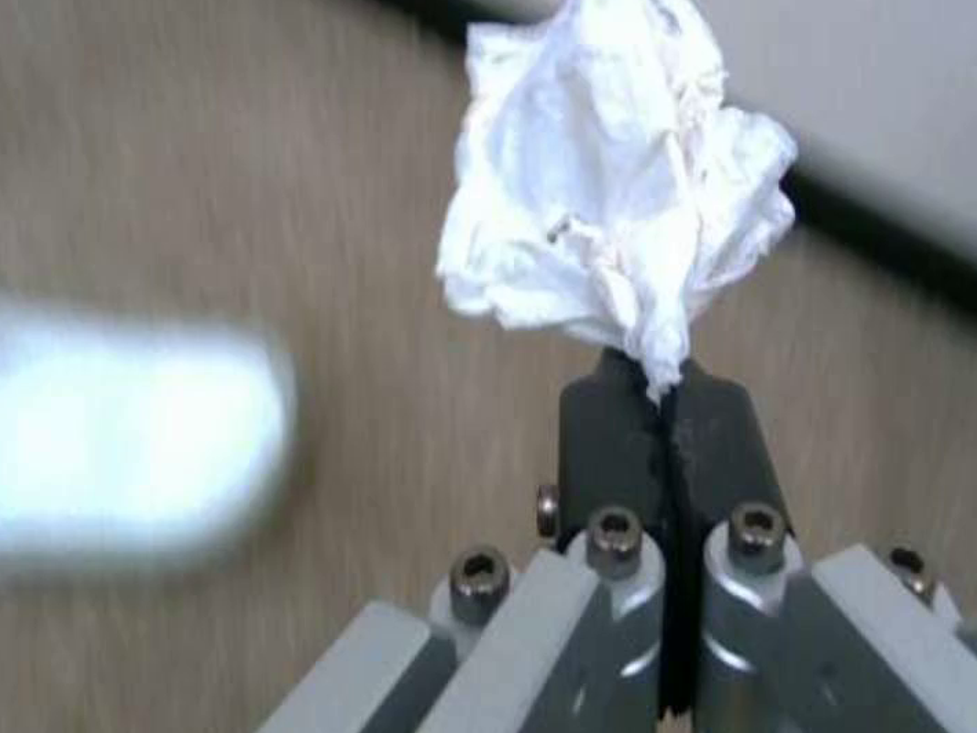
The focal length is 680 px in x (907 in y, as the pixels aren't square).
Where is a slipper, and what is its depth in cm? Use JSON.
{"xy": [91, 441], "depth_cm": 28.2}
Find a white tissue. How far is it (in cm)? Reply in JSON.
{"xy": [619, 196], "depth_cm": 12.5}
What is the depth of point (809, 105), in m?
0.478
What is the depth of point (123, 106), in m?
0.447
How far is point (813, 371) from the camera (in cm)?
49.4
